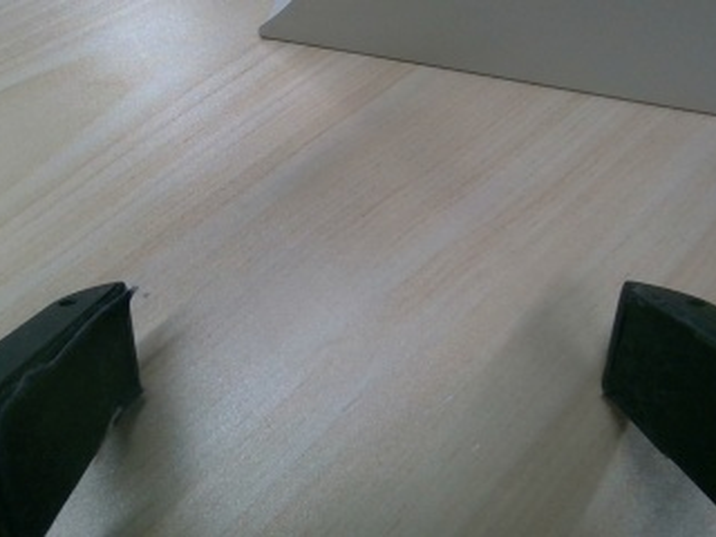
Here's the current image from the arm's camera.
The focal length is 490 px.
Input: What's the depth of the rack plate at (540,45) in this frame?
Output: I'd estimate 14.4 cm.
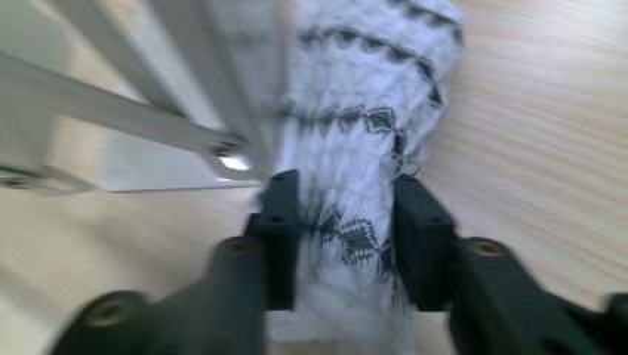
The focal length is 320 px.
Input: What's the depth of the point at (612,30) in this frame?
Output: I'd estimate 15.9 cm.
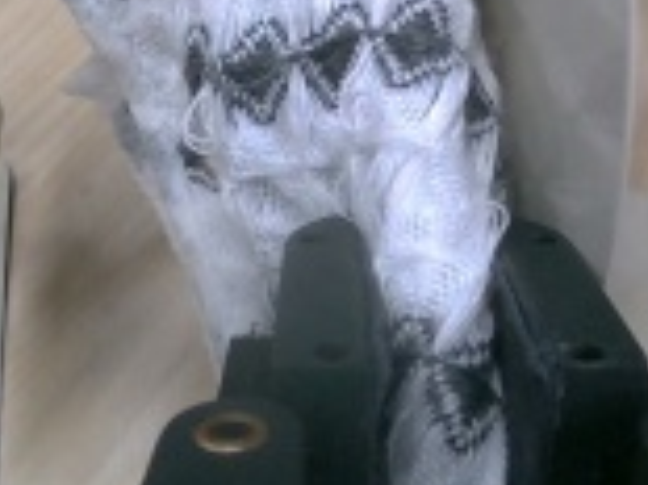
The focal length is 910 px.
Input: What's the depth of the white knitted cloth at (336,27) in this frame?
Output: I'd estimate 9.8 cm.
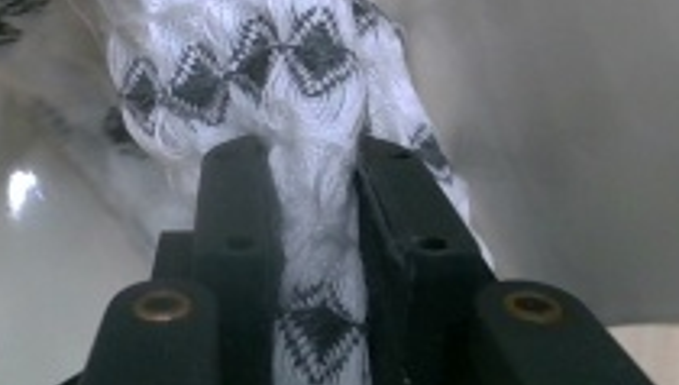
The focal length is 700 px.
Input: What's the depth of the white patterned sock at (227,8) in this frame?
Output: I'd estimate 10.1 cm.
